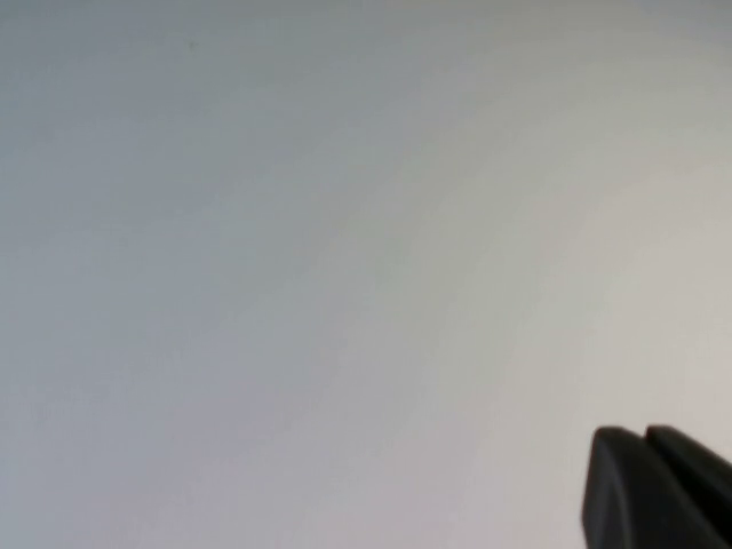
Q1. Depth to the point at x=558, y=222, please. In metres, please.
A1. 0.604 metres, roughly.

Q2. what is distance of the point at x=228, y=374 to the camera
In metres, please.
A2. I'd estimate 0.542 metres.

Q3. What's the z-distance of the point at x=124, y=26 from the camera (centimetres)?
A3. Around 61.8 centimetres.

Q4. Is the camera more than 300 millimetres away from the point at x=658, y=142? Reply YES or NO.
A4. YES.

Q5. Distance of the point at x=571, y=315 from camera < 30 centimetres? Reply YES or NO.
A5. NO.

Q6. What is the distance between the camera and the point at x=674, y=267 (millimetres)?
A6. 602 millimetres, roughly.

